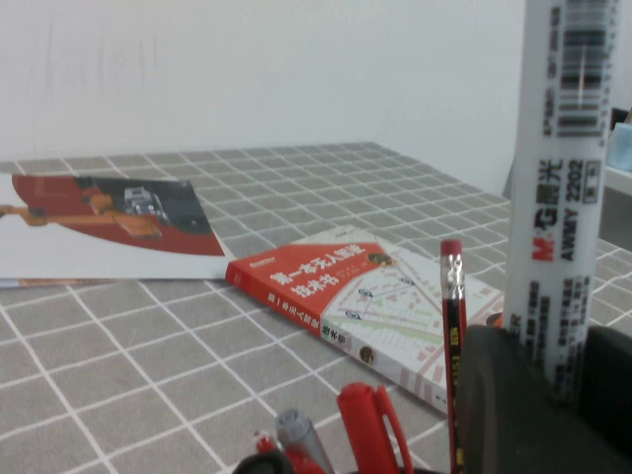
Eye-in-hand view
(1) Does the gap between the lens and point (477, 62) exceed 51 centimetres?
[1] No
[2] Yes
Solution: [2]
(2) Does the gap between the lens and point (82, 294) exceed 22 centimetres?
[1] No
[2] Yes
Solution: [2]
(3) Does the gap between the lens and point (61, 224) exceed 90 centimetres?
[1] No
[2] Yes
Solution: [1]
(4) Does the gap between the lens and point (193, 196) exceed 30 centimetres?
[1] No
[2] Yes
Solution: [2]
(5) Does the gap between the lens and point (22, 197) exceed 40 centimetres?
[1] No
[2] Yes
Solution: [2]
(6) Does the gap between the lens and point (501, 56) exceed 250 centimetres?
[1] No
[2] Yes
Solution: [1]
